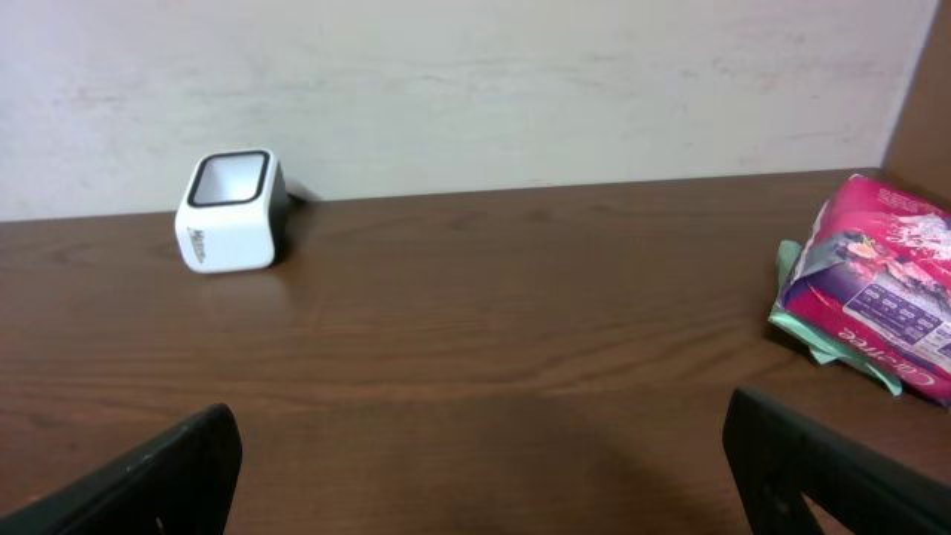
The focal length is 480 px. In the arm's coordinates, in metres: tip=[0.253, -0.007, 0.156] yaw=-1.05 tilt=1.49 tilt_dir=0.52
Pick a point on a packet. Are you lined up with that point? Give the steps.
Packet: at (877, 290)
Spot straight below the gripper: below the image
Error right in the image ≈ 0.230 m
Error up in the image ≈ 0.170 m
Image right, in the arm's axes = (cos(yaw), sin(yaw)) = (cos(-1.05), sin(-1.05)) = (0.498, -0.867)
Image up, in the arm's axes = (-sin(yaw), cos(yaw)) = (0.867, 0.498)
Move = error right * image right + error up * image up = 0.230 * (0.498, -0.867) + 0.170 * (0.867, 0.498) = (0.262, -0.115) m
Target = tip + move = (0.253, -0.007) + (0.262, -0.115) = (0.515, -0.122) m
Distance to move = sqrt(0.262^2 + (-0.115)^2) = 0.286 m
Lined up (within 0.02 m)? 0.286 >= 0.02, so no
